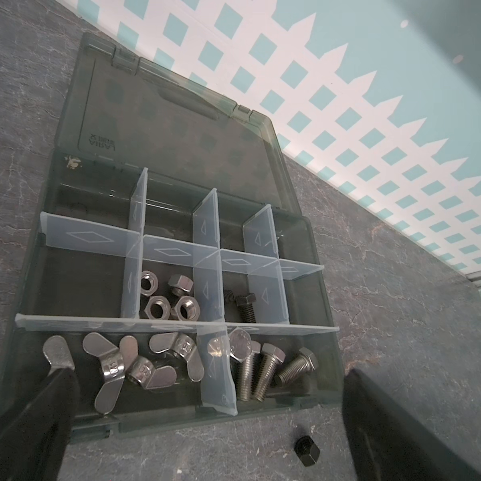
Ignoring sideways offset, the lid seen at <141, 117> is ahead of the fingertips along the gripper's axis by 29.9 centimetres.
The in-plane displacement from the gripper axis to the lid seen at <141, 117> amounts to 7.7 centimetres left and 5.7 centimetres up.
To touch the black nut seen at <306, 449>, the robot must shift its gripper 10.0 centimetres right, 20.7 centimetres down and 8.2 centimetres forward.
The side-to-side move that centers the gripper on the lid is 7.7 centimetres left.
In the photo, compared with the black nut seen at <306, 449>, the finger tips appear higher.
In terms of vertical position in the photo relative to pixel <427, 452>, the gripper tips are further up.
